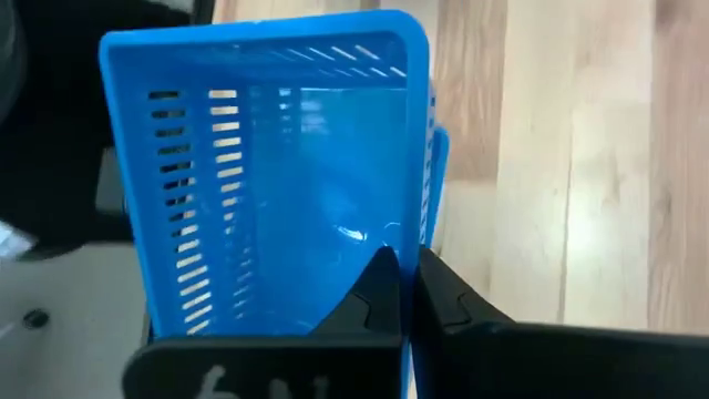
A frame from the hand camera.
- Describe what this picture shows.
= A black gripper is at the rim of a blue plastic basket with slotted sides, with pale wood on the right and dark, blurry things on the left.
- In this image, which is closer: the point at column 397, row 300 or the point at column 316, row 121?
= point at column 397, row 300
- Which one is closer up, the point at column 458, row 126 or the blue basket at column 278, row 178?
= blue basket at column 278, row 178
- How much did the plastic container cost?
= Can't tell from the photo.
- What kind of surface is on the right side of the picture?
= It is a light wooden surface made of planks or strips.
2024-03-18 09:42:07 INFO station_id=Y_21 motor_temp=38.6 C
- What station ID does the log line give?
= The station ID in the log line is Y_21.
